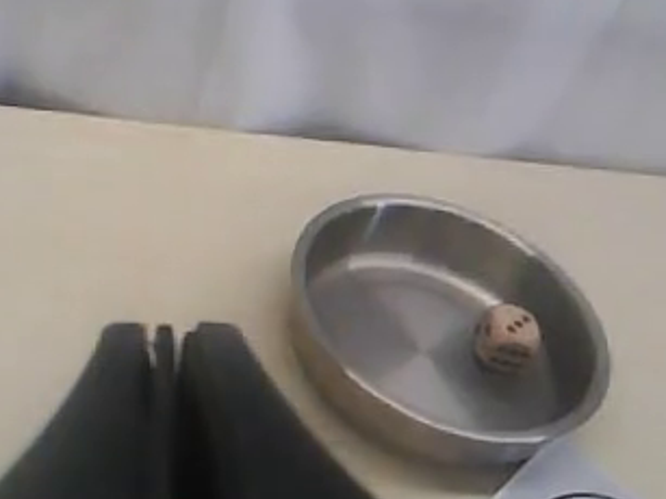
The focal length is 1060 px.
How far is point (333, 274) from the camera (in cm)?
64.3
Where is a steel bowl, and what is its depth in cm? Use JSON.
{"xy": [395, 274], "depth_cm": 66.3}
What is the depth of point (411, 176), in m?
0.755
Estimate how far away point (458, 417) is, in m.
0.581
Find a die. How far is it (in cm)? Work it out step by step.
Pixel: (506, 343)
Endpoints: (496, 372), (518, 306)
Span in the image = √((518 − 496)² + (372 − 306)²) = 70 px
Actual span ≈ 4.0 cm
Distance = focal length × actual span ÷ span in the image = 1060 × 4.0 ÷ 70 = 60.6 cm
